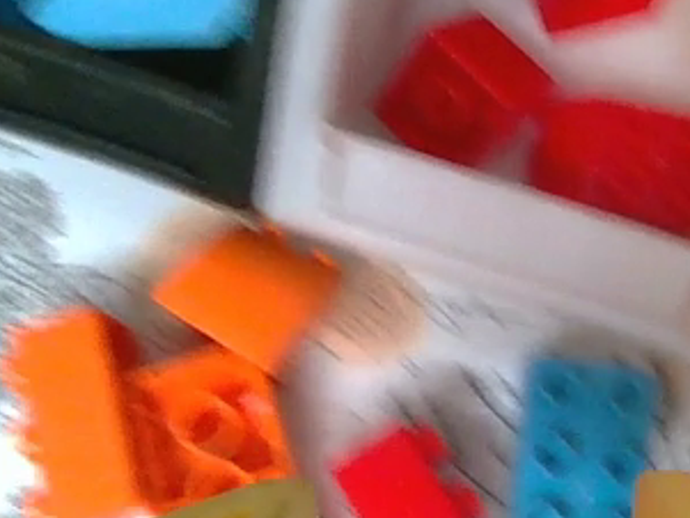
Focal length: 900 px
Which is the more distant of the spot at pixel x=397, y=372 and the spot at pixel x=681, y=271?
the spot at pixel x=397, y=372

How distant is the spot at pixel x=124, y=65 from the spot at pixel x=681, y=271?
about 14.1 cm

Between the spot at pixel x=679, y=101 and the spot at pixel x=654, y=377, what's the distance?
about 8.1 cm

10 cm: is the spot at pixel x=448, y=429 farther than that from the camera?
yes

